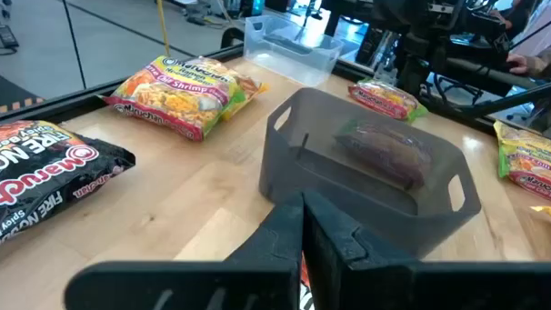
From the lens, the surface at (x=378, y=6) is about 19.6 in away.
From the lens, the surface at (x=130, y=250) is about 8.8 in away.
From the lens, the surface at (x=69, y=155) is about 9.3 in away.
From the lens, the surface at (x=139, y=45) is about 111.0 in away.
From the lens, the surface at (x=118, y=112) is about 14.2 in away.
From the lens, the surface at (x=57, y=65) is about 83.1 in away.
